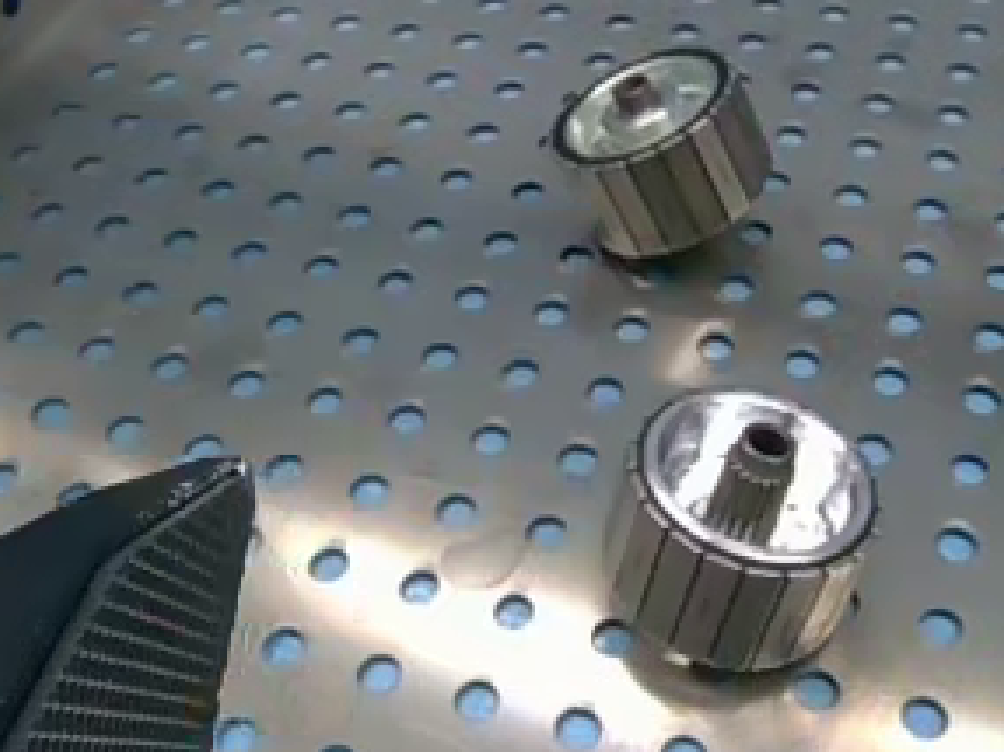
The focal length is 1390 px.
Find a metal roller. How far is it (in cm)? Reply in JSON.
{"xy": [743, 515], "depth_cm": 19.8}
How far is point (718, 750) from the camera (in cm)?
20.5
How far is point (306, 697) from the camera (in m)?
0.214
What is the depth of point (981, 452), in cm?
24.2
